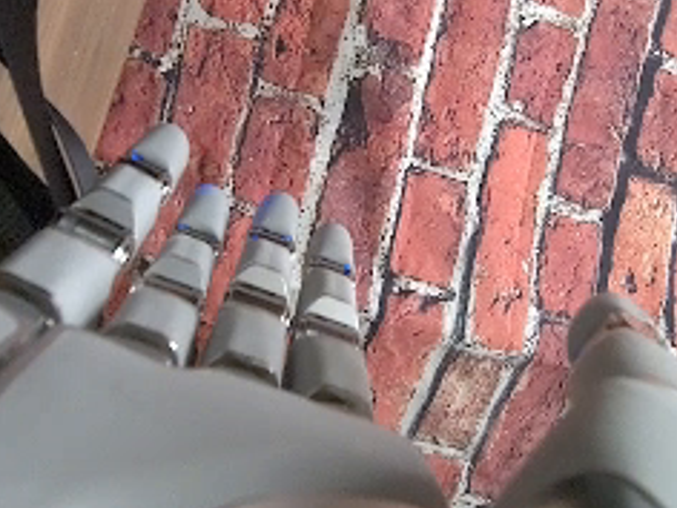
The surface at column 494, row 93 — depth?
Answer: The camera is 551 mm from the surface at column 494, row 93.
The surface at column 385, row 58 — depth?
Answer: The camera is 520 mm from the surface at column 385, row 58.
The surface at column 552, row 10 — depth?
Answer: The camera is 558 mm from the surface at column 552, row 10.
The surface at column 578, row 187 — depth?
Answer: The camera is 574 mm from the surface at column 578, row 187.
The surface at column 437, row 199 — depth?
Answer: The camera is 537 mm from the surface at column 437, row 199.
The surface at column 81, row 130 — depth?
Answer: The camera is 433 mm from the surface at column 81, row 130.
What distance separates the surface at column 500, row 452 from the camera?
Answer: Looks like 596 mm.
